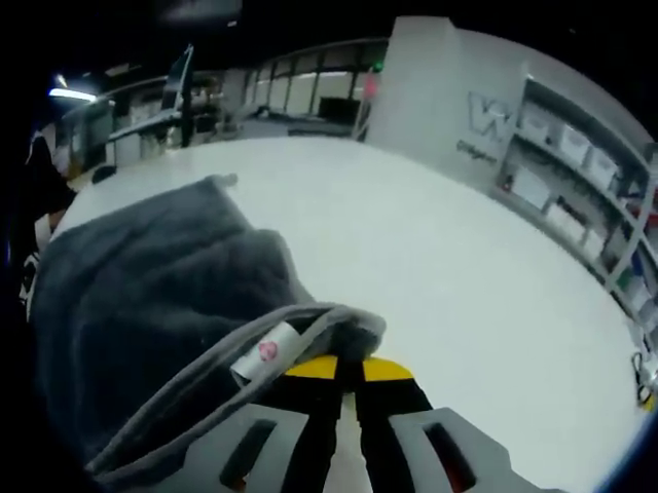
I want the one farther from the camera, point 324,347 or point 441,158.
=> Point 441,158
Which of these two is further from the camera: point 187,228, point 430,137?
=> Point 430,137
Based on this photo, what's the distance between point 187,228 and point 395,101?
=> 2797 mm
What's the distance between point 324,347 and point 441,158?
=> 2628 mm
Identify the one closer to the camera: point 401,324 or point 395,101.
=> Point 401,324
